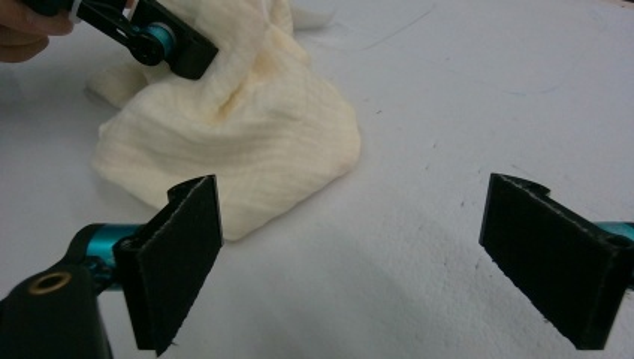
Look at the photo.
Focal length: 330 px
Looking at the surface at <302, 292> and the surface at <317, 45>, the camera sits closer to the surface at <302, 292>.
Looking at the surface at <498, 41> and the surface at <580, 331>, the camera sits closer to the surface at <580, 331>.
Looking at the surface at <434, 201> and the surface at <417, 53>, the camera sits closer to the surface at <434, 201>.
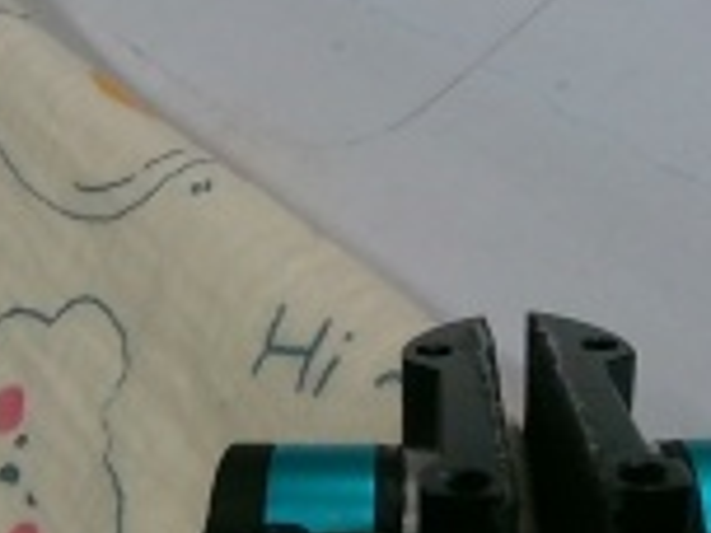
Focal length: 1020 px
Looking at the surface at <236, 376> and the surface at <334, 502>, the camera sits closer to the surface at <334, 502>.
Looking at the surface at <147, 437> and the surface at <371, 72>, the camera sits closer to the surface at <147, 437>.
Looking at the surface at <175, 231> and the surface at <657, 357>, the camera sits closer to the surface at <657, 357>.
